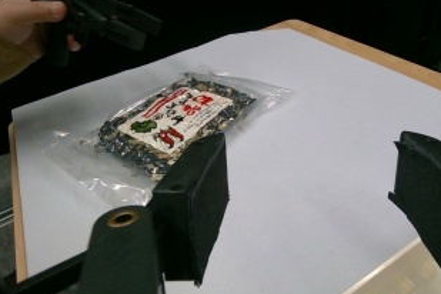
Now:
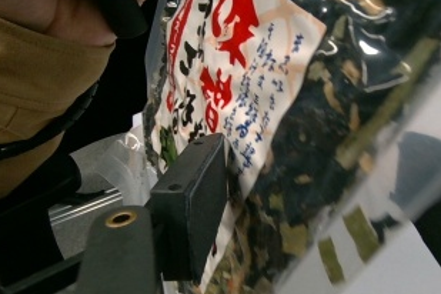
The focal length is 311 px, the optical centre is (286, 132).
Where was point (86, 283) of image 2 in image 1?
on the gripper
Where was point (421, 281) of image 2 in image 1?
[252, 184]
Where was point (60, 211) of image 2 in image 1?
out of view
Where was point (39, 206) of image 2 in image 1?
out of view
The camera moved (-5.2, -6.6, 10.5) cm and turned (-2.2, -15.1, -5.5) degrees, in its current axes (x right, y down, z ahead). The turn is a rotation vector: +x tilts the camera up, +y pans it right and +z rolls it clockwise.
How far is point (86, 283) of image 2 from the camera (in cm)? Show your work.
Same point in image 1: it moves with the camera, so can't triangulate
Estimated depth ≈ 5.1 cm
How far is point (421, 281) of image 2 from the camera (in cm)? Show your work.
Same point in image 1: (252, 184)
Lens distortion: small
With the camera's turn undone = (252, 184) rotated by (2.2, 15.1, 5.5) degrees = (330, 172)
Disparity in y = 172 − 281 = -109 px
Pixels from centre = 172 − 132 = 40 px
Depth = (focal length × move down − pixels from centre × move ahead) / disparity = (311 × (-6.6) − 40 × 10.5) / (-109) = (-2052.6 − 420) / (-109) = -2472.6 / (-109) = 22.7 cm
